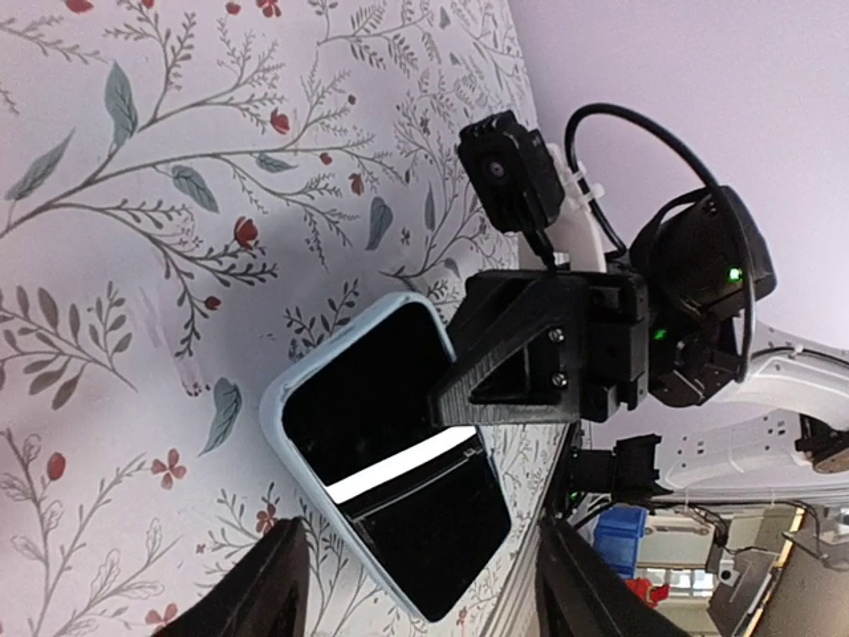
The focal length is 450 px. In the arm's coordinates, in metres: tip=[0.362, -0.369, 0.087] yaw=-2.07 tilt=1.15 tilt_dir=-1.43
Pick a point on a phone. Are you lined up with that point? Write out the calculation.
Phone: at (407, 490)
Going straight down, the gripper lands at: (204, 481)
Error right in the picture ≈ 0.058 m
Error up in the picture ≈ -0.006 m
Picture right, in the arm's axes = (cos(yaw), sin(yaw)) = (cos(-2.07), sin(-2.07)) = (-0.479, -0.878)
Picture up, in the arm's axes = (-sin(yaw), cos(yaw)) = (0.878, -0.479)
Move = error right * picture right + error up * picture up = 0.058 * (-0.479, -0.878) + (-0.006) * (0.878, -0.479) = (-0.033, -0.048) m
New position = tip + move = (0.362, -0.369) + (-0.033, -0.048) = (0.329, -0.417) m
Length of the move = sqrt((-0.033)^2 + (-0.048)^2) = 0.058 m
Lined up (within 0.02 m)? 0.058 >= 0.02, so no
